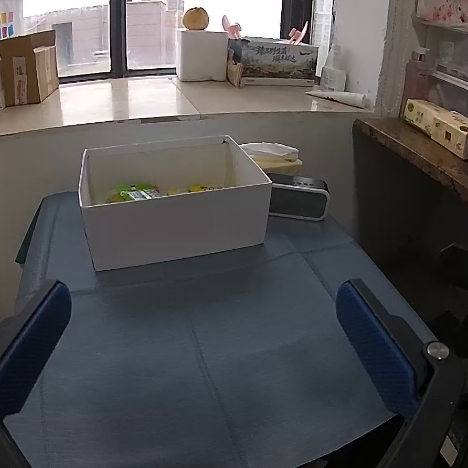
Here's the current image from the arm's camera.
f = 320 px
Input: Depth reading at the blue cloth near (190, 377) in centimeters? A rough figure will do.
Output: 32 cm
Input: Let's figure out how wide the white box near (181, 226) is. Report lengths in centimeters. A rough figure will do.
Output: 28 cm
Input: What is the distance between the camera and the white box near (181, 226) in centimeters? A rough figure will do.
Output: 47 cm
